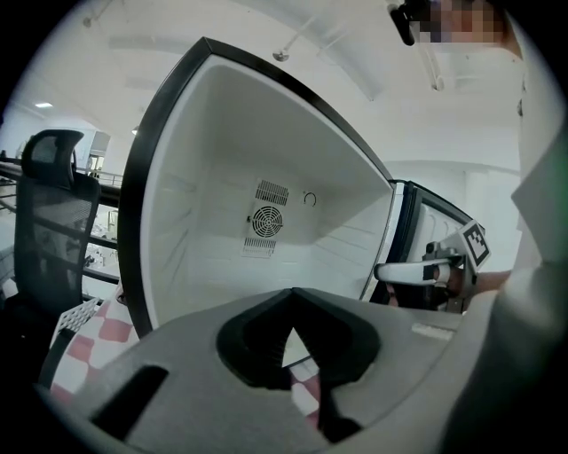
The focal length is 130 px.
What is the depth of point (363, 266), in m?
0.30
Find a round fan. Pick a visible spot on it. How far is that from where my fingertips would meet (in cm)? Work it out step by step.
Where the fingertips would meet: at (295, 286), depth ≈ 11.0 cm
Round fan: at (265, 222), depth ≈ 35.6 cm
Forward = object depth - fingertip depth = 35.6 - 11.0 = 24.6 cm
Right of the fingertips ≈ -6.4 cm
Down from the fingertips ≈ -6.2 cm
Distance = sqrt(forward^2 + right^2 + down^2) = sqrt(24.6^2 + (-6.4)^2 + (-6.2)^2) = 26.2 cm
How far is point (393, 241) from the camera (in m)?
0.25
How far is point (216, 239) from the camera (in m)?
0.30
